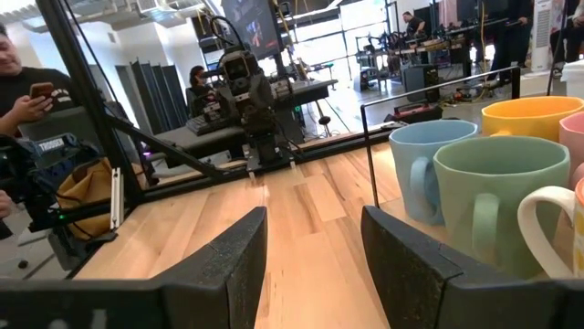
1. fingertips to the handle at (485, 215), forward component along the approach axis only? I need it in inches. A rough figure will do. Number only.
3
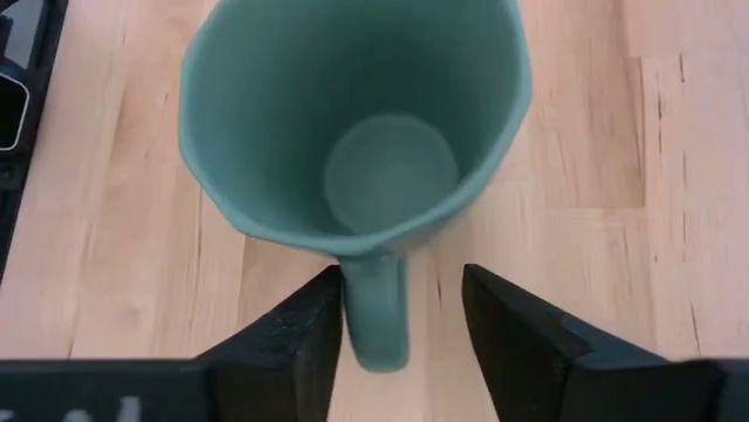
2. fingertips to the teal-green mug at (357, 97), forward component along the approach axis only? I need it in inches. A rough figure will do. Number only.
3
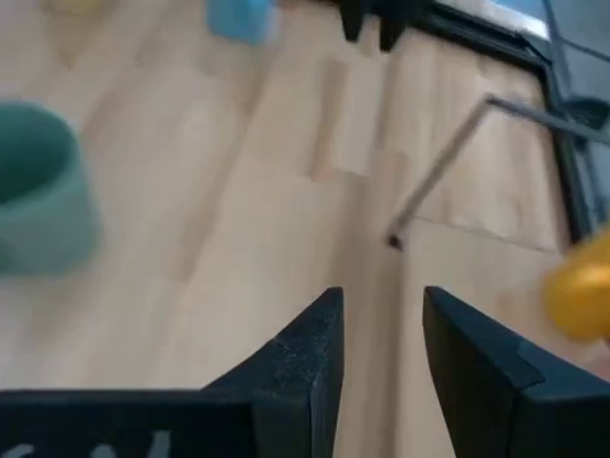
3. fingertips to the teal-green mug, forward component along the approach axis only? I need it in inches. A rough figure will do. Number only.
5
